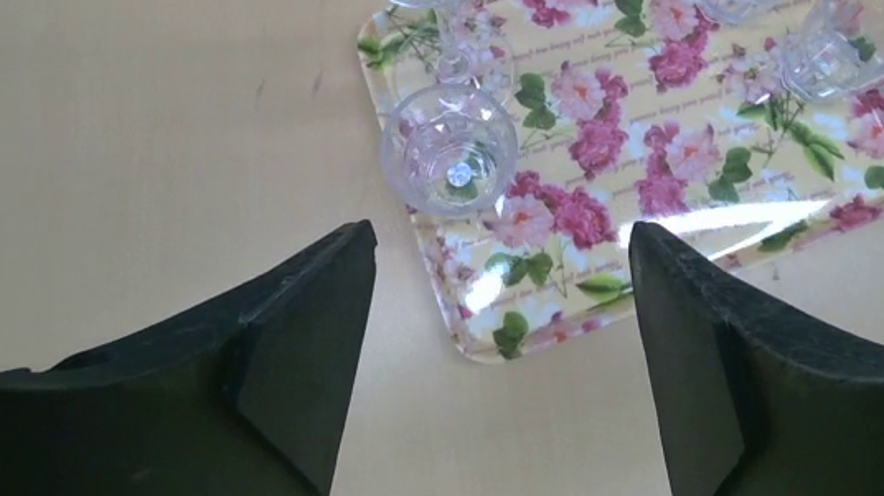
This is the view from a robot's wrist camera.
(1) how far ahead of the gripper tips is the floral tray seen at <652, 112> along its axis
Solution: Approximately 7.2 in.
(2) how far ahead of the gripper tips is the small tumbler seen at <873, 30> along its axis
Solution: Approximately 9.4 in.
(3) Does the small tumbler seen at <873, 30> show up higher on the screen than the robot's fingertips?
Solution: Yes.
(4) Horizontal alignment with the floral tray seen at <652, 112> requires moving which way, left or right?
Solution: Right.
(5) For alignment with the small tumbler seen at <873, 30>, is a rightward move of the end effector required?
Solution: Yes.
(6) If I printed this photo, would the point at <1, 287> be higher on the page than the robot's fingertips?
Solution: No.
